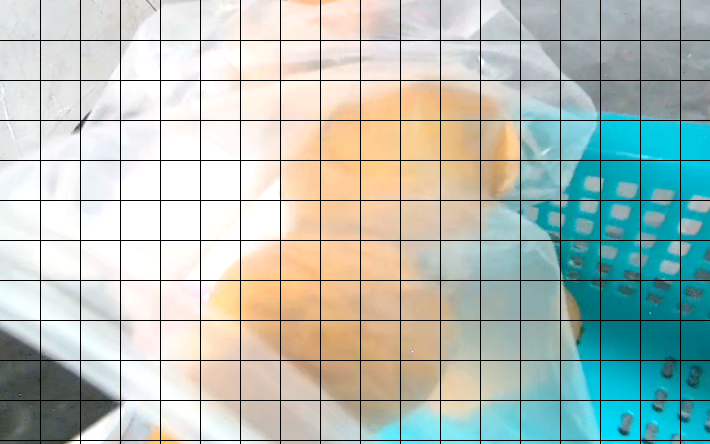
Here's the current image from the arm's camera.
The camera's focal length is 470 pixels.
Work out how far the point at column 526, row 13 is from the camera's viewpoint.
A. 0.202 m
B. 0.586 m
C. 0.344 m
C
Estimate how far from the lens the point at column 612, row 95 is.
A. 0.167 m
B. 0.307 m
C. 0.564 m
B
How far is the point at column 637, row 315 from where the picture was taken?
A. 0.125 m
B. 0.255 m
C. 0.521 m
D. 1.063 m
B
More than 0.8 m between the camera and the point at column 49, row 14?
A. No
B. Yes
A
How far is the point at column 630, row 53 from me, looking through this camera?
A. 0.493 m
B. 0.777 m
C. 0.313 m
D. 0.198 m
C
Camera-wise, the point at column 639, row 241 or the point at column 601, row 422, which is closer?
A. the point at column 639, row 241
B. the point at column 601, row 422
A
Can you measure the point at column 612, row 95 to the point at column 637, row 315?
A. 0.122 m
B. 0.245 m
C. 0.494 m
A
